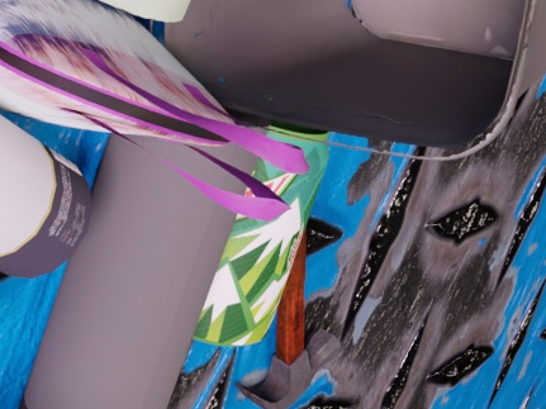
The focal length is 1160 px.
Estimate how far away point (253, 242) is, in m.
0.685
